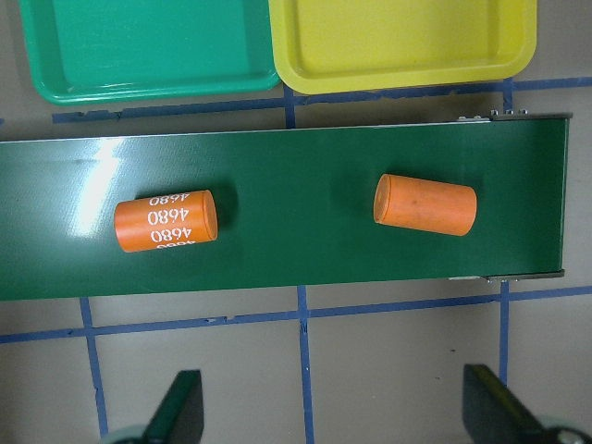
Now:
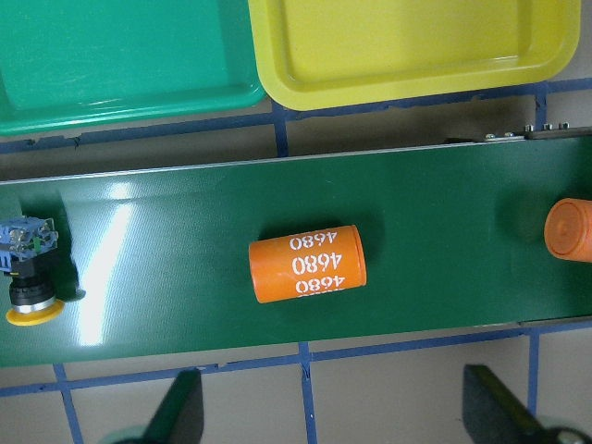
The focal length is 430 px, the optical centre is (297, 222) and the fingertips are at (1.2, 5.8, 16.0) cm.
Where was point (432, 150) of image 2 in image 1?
[405, 127]
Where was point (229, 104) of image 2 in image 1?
[247, 87]
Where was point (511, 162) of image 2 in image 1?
[476, 139]
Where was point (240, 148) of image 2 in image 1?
[253, 126]
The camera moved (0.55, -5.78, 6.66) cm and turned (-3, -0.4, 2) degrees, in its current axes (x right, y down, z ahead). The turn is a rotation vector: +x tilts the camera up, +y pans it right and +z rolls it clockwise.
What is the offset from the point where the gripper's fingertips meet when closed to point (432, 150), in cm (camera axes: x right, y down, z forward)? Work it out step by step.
Match in image 1: (405, 127)
Lens distortion: small
Without the rotation = (405, 127) rotated by (3, 0.4, -2) degrees = (406, 99)
Parallax in y = 99 − 150 = -51 px
Pixels from centre = 99 − 222 = -123 px
Depth = (focal length × move down − pixels from centre × move ahead) / parallax = (430 × (-5.78) − (-123) × 6.66) / (-51) = (-2485.4 − (-819.18)) / (-51) = -1666.22 / (-51) = 32.7 cm
Right of the camera = (x − centre x) × depth / focal length = (432 − 297) × 32.7 / 430 = 10.3 cm
Down from the camera = (y − centre y) × depth / focal length = (150 − 222) × 32.7 / 430 = -5.5 cm
From the fingertips = (right, down, depth) − fingertips = (10.3, -5.5, 32.7) − (1.2, 5.8, 16.0) = (9.1, -11.3, 16.7) cm
Between the fingers? no
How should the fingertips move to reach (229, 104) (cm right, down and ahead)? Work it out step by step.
Match in image 1: (247, 87)
Lens distortion: small
Without the rotation = (247, 87) rotated by (3, 0.4, -2) degrees = (244, 64)
Parallax in y = 64 − 104 = -40 px
Pixels from centre = 64 − 222 = -158 px
Depth = (focal length × move down − pixels from centre × move ahead) / parallax = (430 × (-5.78) − (-158) × 6.66) / (-40) = (-2485.4 − (-1052.28)) / (-40) = -1433.12 / (-40) = 35.8 cm
Right of the camera = (x − centre x) × depth / focal length = (229 − 297) × 35.8 / 430 = -5.7 cm
Down from the camera = (y − centre y) × depth / focal length = (104 − 222) × 35.8 / 430 = -9.8 cm
From the fingertips = (right, down, depth) − fingertips = (-5.7, -9.8, 35.8) − (1.2, 5.8, 16.0) = (-6.9, -15.6, 19.8) cm
Between the fingers? no
